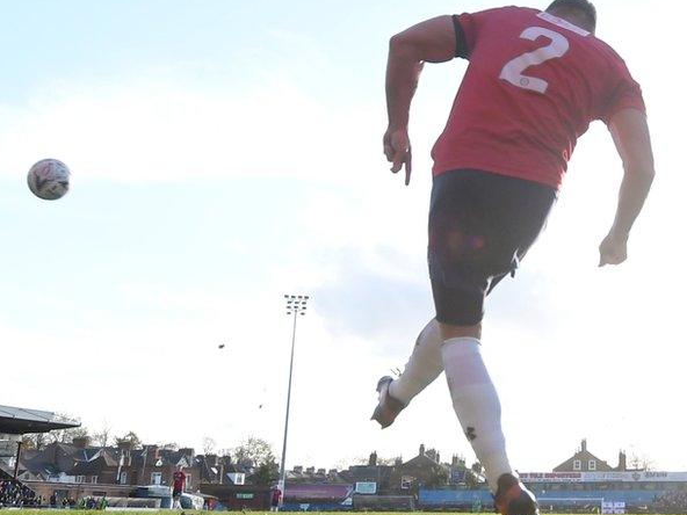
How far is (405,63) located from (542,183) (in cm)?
89

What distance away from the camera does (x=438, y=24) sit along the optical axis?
12.6 feet

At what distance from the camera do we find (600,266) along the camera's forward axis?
12.7ft

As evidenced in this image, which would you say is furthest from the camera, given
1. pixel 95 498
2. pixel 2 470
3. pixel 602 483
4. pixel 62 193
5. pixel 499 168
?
pixel 602 483

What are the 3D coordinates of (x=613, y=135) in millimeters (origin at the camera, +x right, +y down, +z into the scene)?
(1261, -575, 3811)

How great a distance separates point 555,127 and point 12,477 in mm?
55310

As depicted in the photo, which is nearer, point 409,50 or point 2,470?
point 409,50

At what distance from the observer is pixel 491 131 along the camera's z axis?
3.50 meters

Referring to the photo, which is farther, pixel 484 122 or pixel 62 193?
pixel 62 193

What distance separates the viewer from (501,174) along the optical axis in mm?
3459

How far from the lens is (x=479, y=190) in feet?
11.2

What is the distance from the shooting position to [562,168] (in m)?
3.71

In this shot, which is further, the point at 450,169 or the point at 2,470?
the point at 2,470

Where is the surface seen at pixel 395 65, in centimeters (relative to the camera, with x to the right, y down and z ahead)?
(25, -93, 387)

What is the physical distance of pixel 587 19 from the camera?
407cm

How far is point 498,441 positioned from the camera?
127 inches

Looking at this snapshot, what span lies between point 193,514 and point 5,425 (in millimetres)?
47125

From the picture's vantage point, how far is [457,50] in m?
3.85

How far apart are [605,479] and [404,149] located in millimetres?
78764

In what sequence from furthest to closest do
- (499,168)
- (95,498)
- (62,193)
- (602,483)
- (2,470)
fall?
1. (602,483)
2. (2,470)
3. (95,498)
4. (62,193)
5. (499,168)

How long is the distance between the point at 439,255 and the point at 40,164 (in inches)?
592

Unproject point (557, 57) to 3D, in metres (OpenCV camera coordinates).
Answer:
(0.97, -0.91, 3.68)

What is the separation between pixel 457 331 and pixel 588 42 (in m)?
1.52
